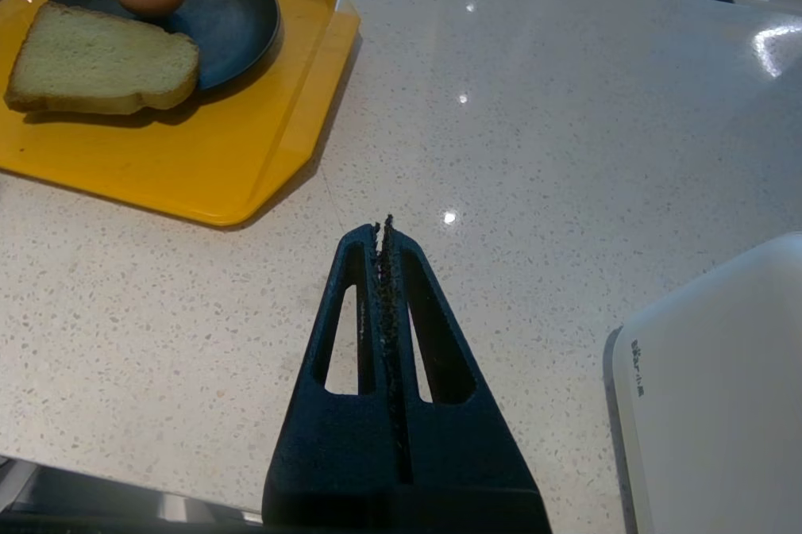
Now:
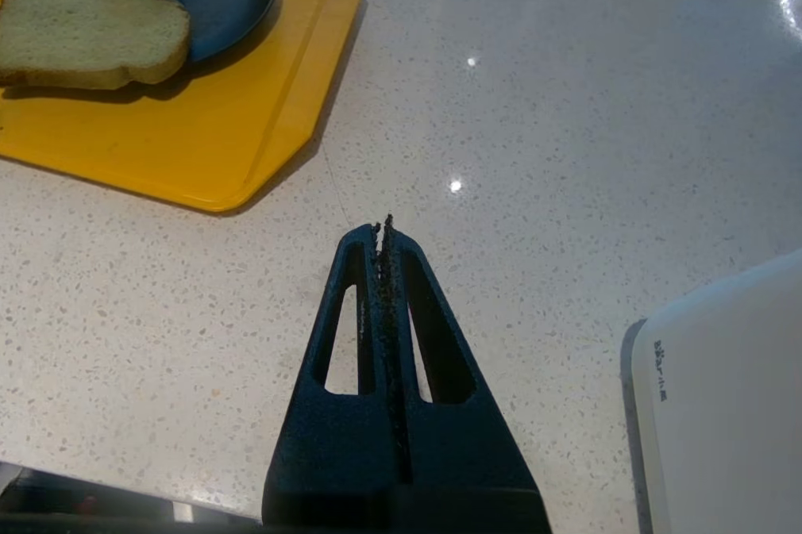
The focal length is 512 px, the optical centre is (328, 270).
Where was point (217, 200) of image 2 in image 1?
[222, 215]
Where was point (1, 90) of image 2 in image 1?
[23, 115]
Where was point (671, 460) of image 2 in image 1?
[651, 454]
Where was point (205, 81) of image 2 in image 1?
[212, 107]
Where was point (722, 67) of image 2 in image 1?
[691, 96]
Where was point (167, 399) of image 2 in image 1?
[175, 400]
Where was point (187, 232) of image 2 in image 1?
[194, 244]
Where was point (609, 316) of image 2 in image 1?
[591, 323]
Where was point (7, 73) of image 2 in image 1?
[30, 99]
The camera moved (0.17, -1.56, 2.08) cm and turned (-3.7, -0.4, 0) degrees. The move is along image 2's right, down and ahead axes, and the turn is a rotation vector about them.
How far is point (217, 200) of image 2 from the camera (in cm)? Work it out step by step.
Same point in image 1: (222, 215)
Lens distortion: small
Without the rotation = (222, 215) rotated by (3.7, 0.4, 0) degrees = (225, 181)
Disparity in y = 181 − 200 = -19 px
Pixels from centre = 181 − 270 = -89 px
Depth = (focal length × move down − pixels from centre × move ahead) ÷ disparity = (512 × (-1.56) − (-89) × 2.08) ÷ (-19) = (-798.72 − (-185.12)) ÷ (-19) = -613.6 ÷ (-19) = 32.3 cm
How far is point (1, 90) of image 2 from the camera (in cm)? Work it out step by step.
Same point in image 1: (23, 115)
Lens distortion: small
Without the rotation = (23, 115) rotated by (3.7, 0.4, 0) degrees = (21, 79)
Disparity in x = 21 − 1 = 20 px
Pixels from centre = 21 − 328 = -307 px
Depth = (focal length × move right − pixels from centre × move ahead) ÷ disparity = (512 × 0.17 − (-307) × 2.08) ÷ 20 = (87.04 − (-638.56)) ÷ 20 = 725.6 ÷ 20 = 36.3 cm
